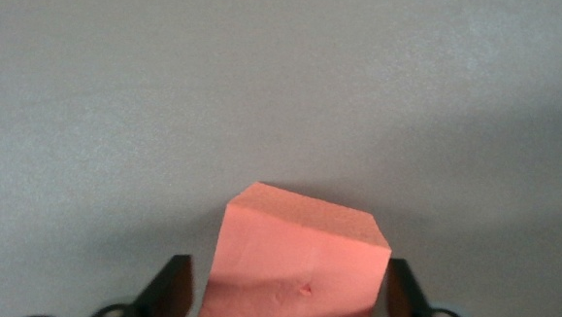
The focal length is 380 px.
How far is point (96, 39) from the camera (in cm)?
18.7
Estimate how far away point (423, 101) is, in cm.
18.1
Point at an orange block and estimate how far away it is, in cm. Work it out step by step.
Pixel: (301, 261)
Edges: (211, 273), (368, 315)
Size in pixels = sqrt((368 - 211)^2 + (315 - 273)^2) = 163 px
True size ≈ 5.4 cm
Depth = focal length * true size / size in pixels = 380 * 5.4 / 163 = 12.6 cm
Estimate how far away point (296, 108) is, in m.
0.183
